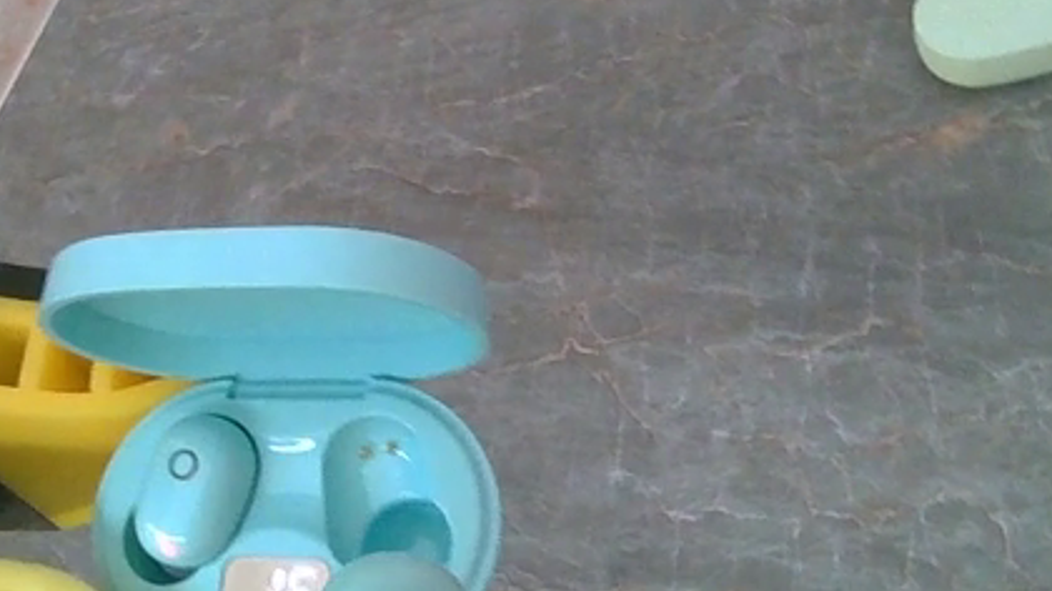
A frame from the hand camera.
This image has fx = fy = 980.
Could you work out how the charging case located at 301,462 must move to reach the earbud located at 191,507, in terms of the camera's left/right, up/down and forward/back? In m, please.

left 0.015 metres, down 0.006 metres, back 0.004 metres

Would the earbud be narrow enough for fingers opened to 0.03 metres? Yes or no?

yes

